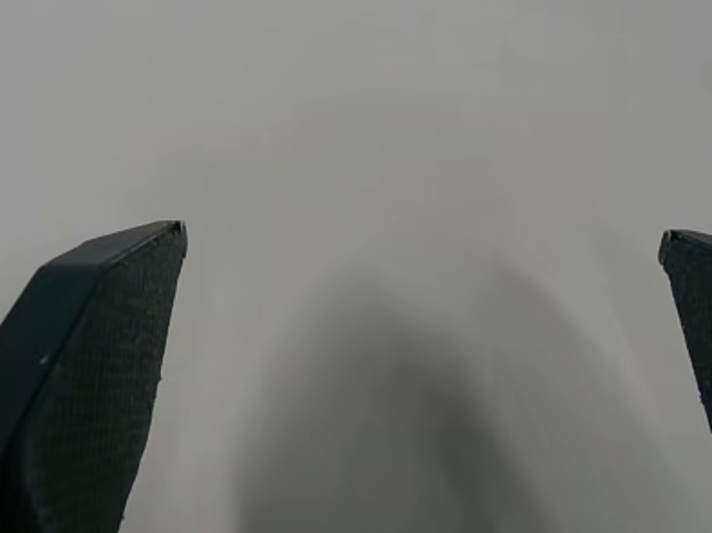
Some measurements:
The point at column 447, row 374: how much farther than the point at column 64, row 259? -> around 0.05 m
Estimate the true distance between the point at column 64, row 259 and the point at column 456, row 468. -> around 0.07 m
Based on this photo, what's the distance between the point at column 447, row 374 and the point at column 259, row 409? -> around 0.03 m
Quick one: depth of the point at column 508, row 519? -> around 0.11 m
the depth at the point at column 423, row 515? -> around 0.11 m
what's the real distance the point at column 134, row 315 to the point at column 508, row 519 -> around 0.06 m
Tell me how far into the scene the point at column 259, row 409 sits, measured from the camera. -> around 0.12 m
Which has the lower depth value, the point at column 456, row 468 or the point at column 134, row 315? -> the point at column 134, row 315
